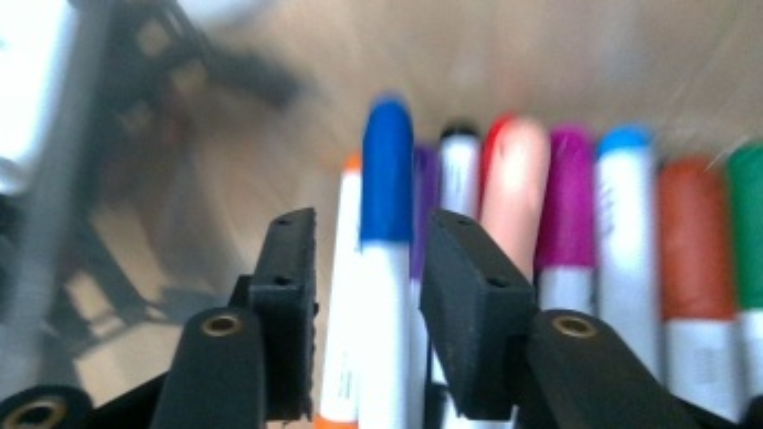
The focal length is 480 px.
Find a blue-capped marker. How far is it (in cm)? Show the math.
Location: (385, 231)
Edge pixels: (363, 295), (407, 296)
Span in pixels = √((407 - 363)² + (296 - 295)²) = 44 px
Actual span ≈ 1.3 cm
Depth = focal length · actual span / span in pixels = 480 · 1.3 / 44 = 14.2 cm
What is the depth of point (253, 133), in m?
0.23
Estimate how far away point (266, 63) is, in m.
0.23
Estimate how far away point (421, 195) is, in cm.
16.0
